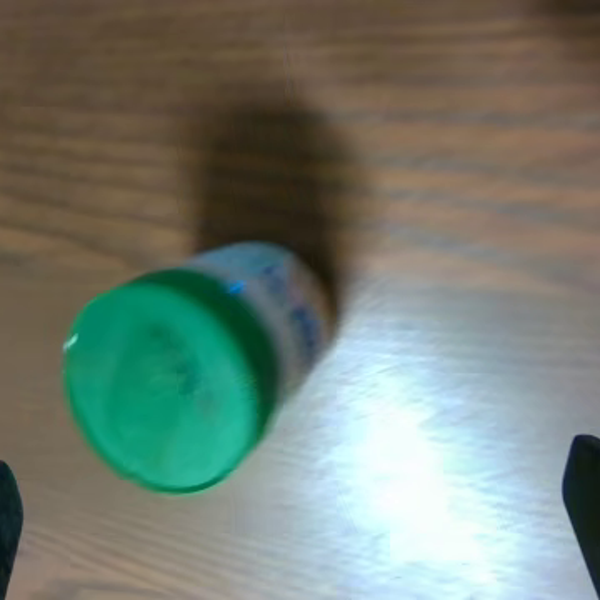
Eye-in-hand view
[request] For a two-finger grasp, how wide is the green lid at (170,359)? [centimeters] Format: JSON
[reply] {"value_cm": 6.4}
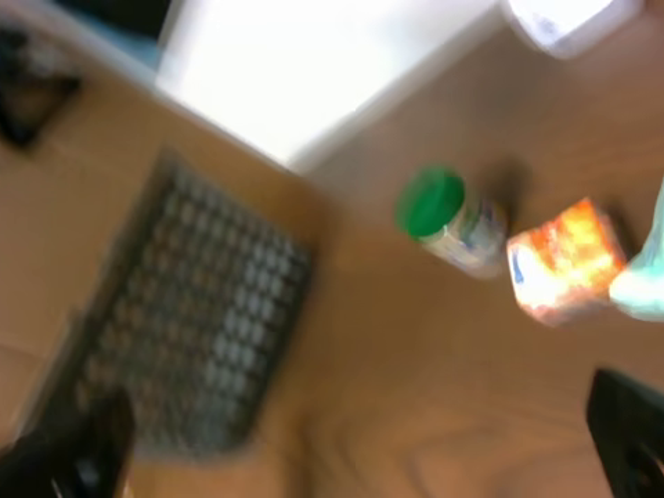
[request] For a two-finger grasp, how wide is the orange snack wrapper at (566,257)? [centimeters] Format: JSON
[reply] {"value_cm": 7.2}
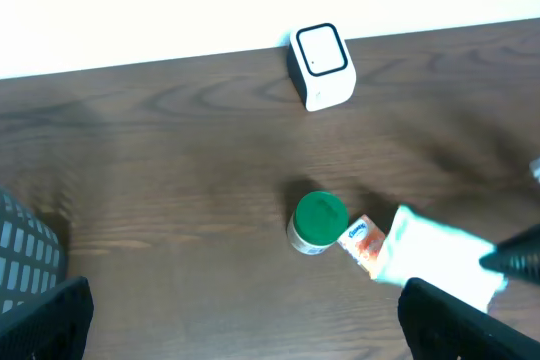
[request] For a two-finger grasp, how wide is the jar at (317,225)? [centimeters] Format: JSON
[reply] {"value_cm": 6.3}
